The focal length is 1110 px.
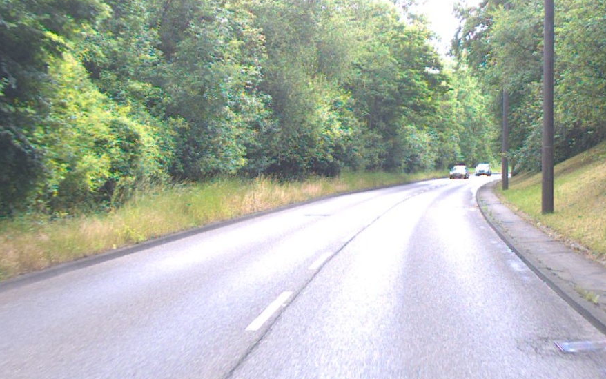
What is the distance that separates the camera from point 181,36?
33.5 m

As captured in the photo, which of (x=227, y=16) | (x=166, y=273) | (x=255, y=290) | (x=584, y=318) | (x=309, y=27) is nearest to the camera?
(x=584, y=318)

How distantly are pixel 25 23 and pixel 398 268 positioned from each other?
625cm

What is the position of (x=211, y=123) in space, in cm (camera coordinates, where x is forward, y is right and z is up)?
(3057, -246, 170)

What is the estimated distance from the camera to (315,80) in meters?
47.3

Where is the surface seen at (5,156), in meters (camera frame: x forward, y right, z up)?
(16.70, -4.32, 0.47)

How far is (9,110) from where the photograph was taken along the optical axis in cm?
1542

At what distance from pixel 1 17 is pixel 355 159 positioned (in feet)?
197

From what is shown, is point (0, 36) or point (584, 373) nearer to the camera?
point (584, 373)

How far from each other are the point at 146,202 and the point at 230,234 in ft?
8.03

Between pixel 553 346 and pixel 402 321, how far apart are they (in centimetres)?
190

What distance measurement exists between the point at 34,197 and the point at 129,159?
673 centimetres

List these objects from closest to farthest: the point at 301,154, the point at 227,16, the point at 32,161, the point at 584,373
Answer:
the point at 584,373
the point at 32,161
the point at 227,16
the point at 301,154

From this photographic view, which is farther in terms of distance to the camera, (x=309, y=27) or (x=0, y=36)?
(x=309, y=27)

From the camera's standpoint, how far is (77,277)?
15.2 meters

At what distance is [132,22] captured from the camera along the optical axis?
97.5ft

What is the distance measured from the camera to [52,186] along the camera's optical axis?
1840 centimetres

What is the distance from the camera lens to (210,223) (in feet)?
86.0

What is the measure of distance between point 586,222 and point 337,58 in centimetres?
2451

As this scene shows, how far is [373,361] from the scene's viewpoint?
883 cm

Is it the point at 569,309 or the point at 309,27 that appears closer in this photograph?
the point at 569,309

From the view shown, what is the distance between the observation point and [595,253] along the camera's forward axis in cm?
1821

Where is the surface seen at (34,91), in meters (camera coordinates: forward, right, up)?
(16.51, -3.86, 1.35)
